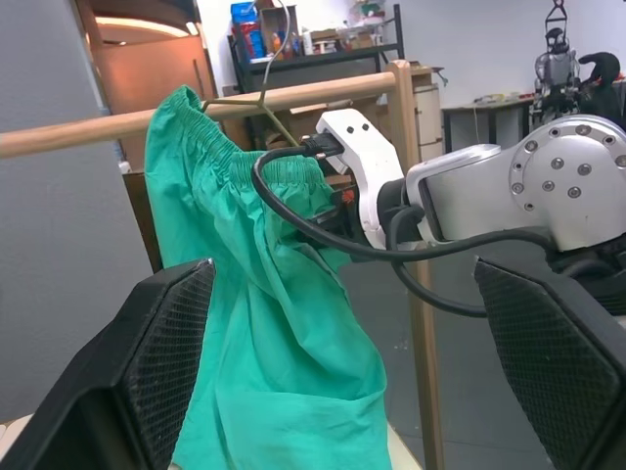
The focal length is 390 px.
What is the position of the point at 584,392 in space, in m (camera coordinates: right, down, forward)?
(0.046, 0.026, 0.064)

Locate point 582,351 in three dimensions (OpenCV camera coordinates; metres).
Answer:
(0.045, 0.019, 0.064)

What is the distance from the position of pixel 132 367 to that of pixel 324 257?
0.228 meters

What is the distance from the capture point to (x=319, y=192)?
28.1cm

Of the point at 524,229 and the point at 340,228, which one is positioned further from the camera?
the point at 340,228

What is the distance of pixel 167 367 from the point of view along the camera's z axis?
72 mm

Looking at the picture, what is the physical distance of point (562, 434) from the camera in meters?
0.070

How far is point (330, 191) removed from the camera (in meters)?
0.278

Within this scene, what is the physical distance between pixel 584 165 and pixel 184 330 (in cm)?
19.2

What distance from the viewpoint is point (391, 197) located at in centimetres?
25.2

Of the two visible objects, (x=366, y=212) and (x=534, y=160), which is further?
(x=366, y=212)

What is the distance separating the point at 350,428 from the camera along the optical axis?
0.278 metres

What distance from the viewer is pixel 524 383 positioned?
0.265ft

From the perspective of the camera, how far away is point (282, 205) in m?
0.235

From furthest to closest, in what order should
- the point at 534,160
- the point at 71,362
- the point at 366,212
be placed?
the point at 366,212 → the point at 534,160 → the point at 71,362

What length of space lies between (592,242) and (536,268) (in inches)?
5.31

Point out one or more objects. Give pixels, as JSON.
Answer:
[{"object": "horizontal wooden rail", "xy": [89, 130]}, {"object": "thin olive-grey wire hanger", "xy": [257, 103]}]

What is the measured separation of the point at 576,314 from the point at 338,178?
0.219 m
